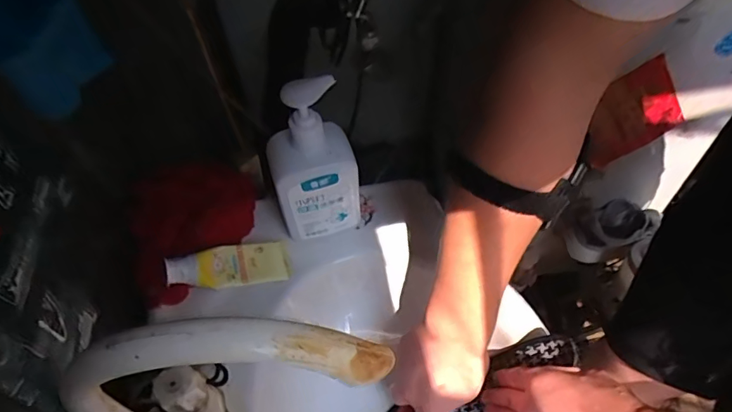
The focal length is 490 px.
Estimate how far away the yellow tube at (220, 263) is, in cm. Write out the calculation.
Edge pixels: (166, 275), (288, 257)
True span: about 12.8 cm
Span in the image = sqrt((288 - 166)^2 + (275 - 257)^2) = 123 px
Depth = focal length * true span / span in the image = 490 * 12.8 / 123 = 51.0 cm
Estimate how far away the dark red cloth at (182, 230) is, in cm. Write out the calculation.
Edge pixels: (178, 167), (178, 303)
True span: about 14.1 cm
Span in the image = 303 - 167 = 136 px
Depth = focal length * true span / span in the image = 490 * 14.1 / 136 = 50.8 cm
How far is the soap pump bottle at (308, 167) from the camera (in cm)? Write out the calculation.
Edge pixels: (291, 81), (332, 234)
True span: about 15.5 cm
Span in the image = sqrt((332 - 291)^2 + (234 - 81)^2) = 158 px
Depth = focal length * true span / span in the image = 490 * 15.5 / 158 = 48.1 cm
